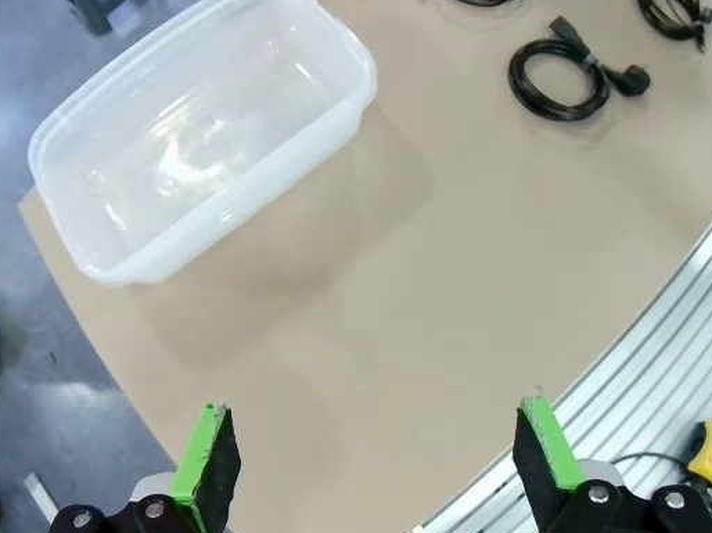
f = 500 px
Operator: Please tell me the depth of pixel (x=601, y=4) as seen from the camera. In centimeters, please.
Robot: 59.1
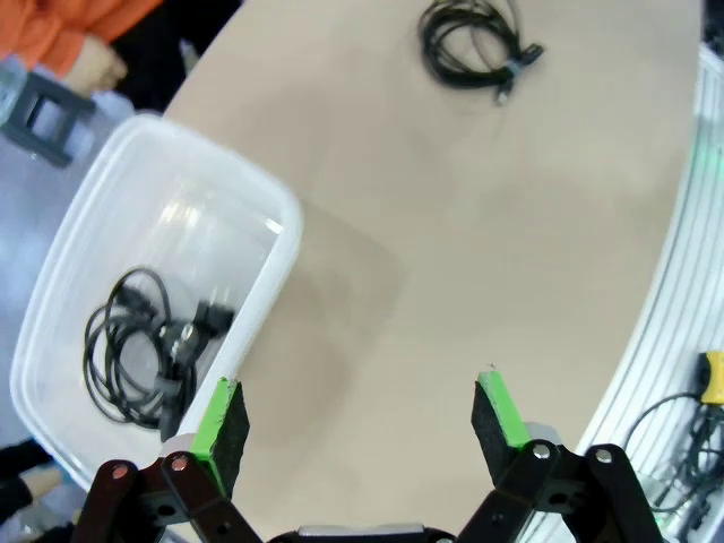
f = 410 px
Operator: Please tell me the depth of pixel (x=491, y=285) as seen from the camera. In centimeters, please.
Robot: 39.2
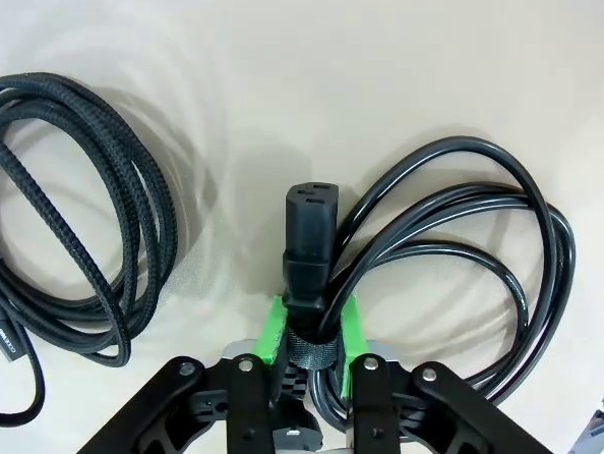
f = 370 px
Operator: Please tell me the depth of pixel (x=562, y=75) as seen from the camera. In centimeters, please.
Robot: 12.6
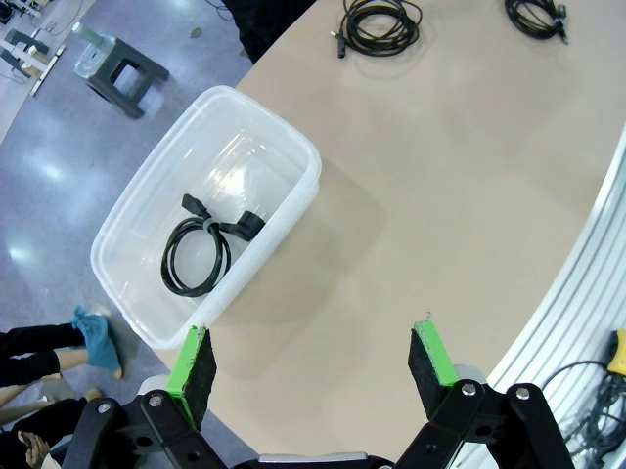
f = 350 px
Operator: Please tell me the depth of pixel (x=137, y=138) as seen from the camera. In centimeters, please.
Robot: 170.8
